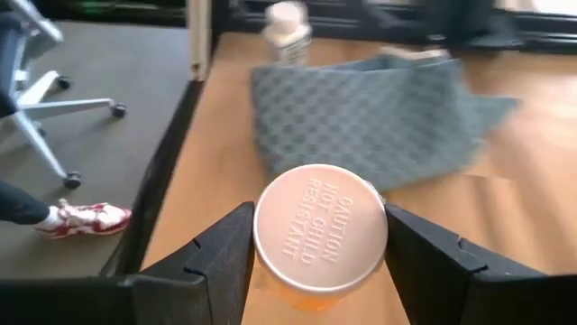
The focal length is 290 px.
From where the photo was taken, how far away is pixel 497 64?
16.33 inches

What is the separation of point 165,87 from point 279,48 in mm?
1407

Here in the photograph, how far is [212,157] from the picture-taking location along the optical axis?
1.053 ft

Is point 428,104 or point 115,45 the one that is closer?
point 428,104

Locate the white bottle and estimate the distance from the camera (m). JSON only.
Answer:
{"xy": [288, 26], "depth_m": 0.326}

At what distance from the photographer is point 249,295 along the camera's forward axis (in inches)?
9.79

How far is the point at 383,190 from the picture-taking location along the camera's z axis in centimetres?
28.3

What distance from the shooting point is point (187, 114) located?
13.93 inches

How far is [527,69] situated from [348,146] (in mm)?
333

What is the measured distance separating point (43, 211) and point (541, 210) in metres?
1.352

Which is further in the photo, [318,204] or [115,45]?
[115,45]

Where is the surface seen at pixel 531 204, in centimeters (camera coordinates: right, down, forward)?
(24.6, 4.3, 29.9)

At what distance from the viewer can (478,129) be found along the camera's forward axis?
0.297 metres

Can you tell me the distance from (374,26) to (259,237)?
41.0 centimetres

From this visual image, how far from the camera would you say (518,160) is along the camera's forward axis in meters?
0.328

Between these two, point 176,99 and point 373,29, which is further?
point 176,99

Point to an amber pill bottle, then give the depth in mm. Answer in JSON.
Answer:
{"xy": [321, 236], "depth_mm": 92}

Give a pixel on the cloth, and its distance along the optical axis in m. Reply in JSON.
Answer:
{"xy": [370, 117], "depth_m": 0.292}

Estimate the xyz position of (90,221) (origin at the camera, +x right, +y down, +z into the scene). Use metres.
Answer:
(-0.760, 0.219, 1.086)

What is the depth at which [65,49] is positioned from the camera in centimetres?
170.2
